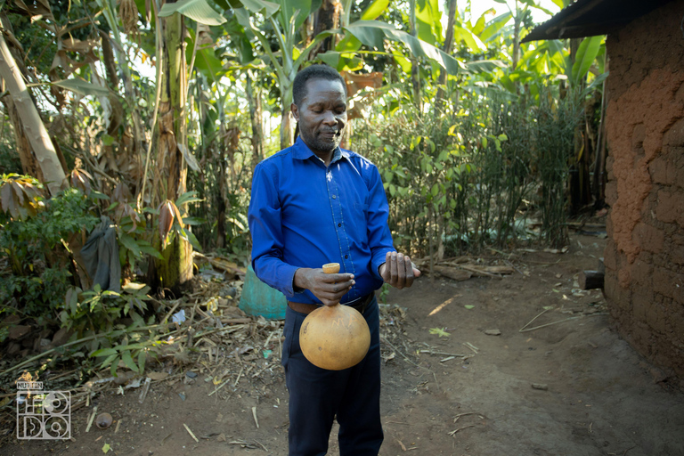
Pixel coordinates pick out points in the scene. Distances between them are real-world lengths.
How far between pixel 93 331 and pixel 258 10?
119 inches

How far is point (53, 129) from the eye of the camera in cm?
418

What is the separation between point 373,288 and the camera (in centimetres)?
206

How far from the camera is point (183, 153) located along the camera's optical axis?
13.6 feet

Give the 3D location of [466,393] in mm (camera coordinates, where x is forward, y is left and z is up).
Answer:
(3684, -1028, -1367)

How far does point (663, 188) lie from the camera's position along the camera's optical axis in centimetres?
329

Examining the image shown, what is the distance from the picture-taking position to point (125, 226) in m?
3.86

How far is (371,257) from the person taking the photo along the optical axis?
2.08 metres

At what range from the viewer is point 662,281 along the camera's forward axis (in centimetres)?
330

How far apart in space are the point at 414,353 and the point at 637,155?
260 cm

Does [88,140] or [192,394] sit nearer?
[192,394]

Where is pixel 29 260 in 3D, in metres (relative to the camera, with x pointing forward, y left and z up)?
(4.00, 2.80, -0.29)

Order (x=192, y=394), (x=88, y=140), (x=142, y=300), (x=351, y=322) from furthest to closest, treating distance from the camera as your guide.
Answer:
1. (x=88, y=140)
2. (x=142, y=300)
3. (x=192, y=394)
4. (x=351, y=322)

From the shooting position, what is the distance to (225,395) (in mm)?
3457

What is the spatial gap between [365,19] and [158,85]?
115 inches

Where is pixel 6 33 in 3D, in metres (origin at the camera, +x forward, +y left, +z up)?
(3.61, 2.72, 1.58)

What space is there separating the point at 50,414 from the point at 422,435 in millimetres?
2575

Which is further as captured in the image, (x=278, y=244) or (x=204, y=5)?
(x=204, y=5)

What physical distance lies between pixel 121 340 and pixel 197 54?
11.1 ft

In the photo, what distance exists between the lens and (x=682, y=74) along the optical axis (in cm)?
303

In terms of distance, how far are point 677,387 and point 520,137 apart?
3.91m

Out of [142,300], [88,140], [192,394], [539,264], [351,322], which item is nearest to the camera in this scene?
[351,322]

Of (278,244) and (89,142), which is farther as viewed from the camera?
(89,142)
